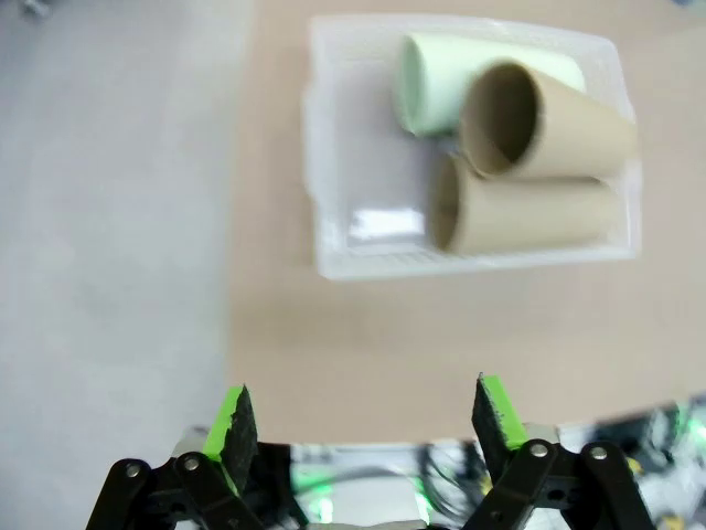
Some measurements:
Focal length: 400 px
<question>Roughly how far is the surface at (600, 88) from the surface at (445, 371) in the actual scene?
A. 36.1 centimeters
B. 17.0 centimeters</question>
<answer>A</answer>
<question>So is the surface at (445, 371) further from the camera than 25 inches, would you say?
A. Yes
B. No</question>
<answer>B</answer>
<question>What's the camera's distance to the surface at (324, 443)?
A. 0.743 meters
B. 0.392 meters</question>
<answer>B</answer>
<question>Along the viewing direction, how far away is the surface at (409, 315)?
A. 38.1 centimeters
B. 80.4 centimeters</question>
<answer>A</answer>
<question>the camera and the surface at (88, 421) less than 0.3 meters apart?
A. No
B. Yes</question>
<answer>A</answer>
